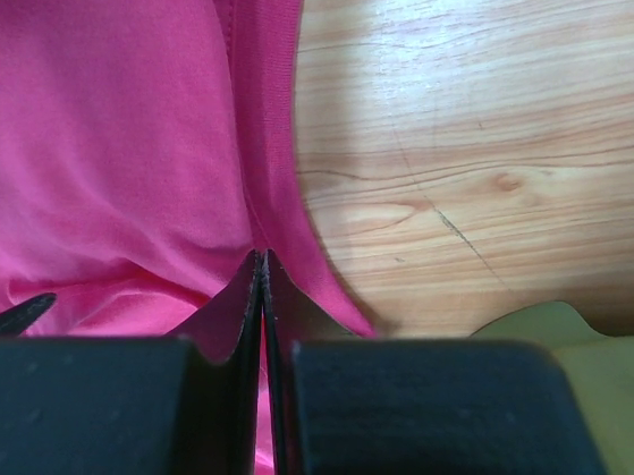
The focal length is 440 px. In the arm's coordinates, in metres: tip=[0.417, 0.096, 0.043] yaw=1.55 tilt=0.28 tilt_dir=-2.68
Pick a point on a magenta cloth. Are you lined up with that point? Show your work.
Magenta cloth: at (101, 77)
Going straight down, the gripper lands at: (269, 227)
Offset right in the image ≈ -0.049 m
Offset up in the image ≈ 0.058 m
Image right, in the arm's axes = (cos(yaw), sin(yaw)) = (cos(1.55), sin(1.55)) = (0.021, 1.000)
Image up, in the arm's axes = (-sin(yaw), cos(yaw)) = (-1.000, 0.021)
Move = offset right × image right + offset up × image up = -0.049 × (0.021, 1.000) + 0.058 × (-1.000, 0.021) = (-0.059, -0.048) m
Target = tip + move = (0.417, 0.096) + (-0.059, -0.048) = (0.358, 0.048) m
Length of the move = √((-0.059)² + (-0.048)²) = 0.076 m
Lined up (within 0.02 m)? 0.076 ≥ 0.02, so no
